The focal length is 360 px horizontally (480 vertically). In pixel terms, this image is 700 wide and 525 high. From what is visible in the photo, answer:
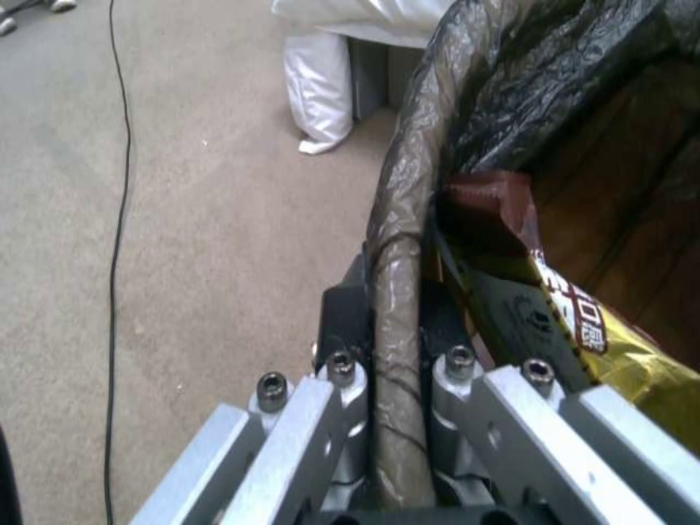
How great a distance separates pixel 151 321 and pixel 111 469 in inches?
7.50

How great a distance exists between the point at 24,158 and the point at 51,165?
0.085m

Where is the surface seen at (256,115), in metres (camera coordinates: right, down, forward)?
(-0.257, -0.311, 0.981)

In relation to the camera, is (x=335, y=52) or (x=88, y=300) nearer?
(x=88, y=300)

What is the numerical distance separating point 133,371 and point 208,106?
645 mm

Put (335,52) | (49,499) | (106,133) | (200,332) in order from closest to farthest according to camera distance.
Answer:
(49,499)
(200,332)
(335,52)
(106,133)

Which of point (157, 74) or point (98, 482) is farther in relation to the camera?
point (157, 74)

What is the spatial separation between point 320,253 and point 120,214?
0.447 meters

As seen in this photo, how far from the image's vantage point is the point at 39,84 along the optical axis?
1082 millimetres

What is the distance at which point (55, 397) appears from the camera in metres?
0.546

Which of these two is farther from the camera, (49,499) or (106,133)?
(106,133)

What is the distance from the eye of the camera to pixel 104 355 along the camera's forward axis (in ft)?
1.917

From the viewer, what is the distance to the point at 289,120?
96.8 cm

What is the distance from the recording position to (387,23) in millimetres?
704

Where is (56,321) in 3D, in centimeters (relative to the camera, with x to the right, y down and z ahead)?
(-51.5, 7.3, 62.0)

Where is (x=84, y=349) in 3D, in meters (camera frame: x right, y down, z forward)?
(-0.442, 0.105, 0.591)

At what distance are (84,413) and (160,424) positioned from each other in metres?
0.120

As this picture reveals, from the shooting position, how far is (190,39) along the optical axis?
1.258 metres

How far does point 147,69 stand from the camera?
1.133 m

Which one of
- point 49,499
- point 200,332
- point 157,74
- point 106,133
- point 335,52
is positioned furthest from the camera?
point 157,74

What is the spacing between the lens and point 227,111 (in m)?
0.996

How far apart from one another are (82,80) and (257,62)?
0.537m

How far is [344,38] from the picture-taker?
795 millimetres
